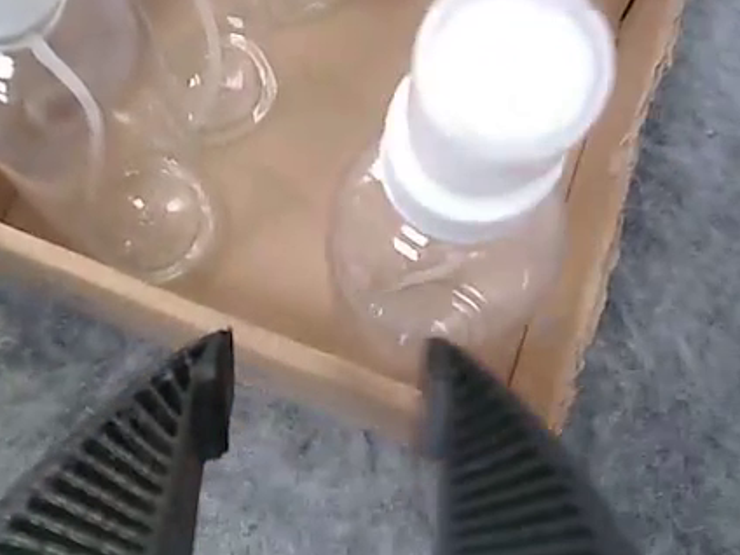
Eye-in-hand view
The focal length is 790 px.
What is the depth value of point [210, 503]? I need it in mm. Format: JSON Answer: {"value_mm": 203}
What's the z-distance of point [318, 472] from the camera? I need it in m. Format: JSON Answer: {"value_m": 0.206}
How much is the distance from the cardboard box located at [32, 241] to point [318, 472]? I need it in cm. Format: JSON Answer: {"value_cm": 9.3}
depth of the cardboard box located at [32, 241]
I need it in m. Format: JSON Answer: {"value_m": 0.157}
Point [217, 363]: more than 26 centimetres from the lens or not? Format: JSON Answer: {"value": false}
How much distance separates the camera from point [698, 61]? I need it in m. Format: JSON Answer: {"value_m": 0.239}
